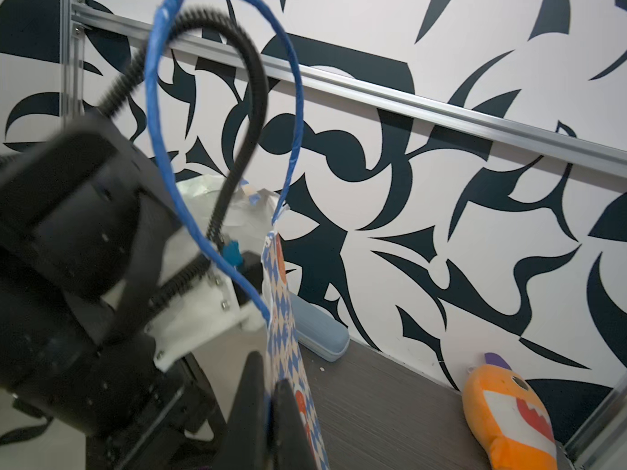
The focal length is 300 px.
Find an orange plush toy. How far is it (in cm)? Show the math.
Position in the image: (506, 414)
Opposite edges: (474, 436), (547, 413)
Size in pixels = √((547 − 474)² + (436 − 413)²) = 77 px
Actual size ≈ 10.7 cm
Depth = focal length × actual size / size in pixels = 300 × 10.7 / 77 = 41.7 cm
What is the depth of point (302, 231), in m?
0.62
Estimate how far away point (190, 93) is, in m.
0.65
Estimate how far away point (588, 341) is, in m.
0.49
